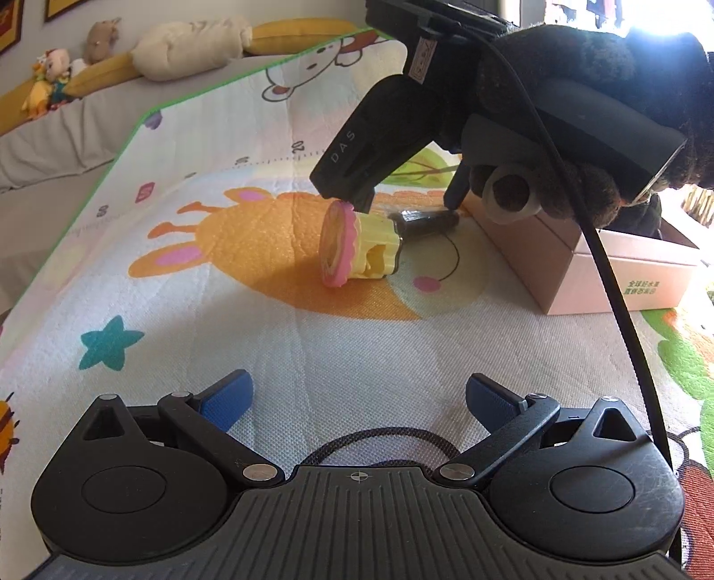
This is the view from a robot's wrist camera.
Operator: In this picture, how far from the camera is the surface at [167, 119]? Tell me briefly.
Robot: I'd say 56.3 centimeters.
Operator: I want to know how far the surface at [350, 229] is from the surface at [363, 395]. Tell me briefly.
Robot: Around 9.4 centimeters.
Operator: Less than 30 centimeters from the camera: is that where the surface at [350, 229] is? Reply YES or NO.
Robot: YES.
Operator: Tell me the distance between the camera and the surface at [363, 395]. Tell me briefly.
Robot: Around 15.6 centimeters.
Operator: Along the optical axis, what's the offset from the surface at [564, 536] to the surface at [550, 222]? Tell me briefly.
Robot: It's 15.9 centimeters deeper.
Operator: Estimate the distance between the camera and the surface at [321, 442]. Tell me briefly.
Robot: Approximately 13.4 centimeters.
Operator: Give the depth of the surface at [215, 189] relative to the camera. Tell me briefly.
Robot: Roughly 34.9 centimeters.
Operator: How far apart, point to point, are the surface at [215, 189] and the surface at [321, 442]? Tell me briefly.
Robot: 32.0 centimeters
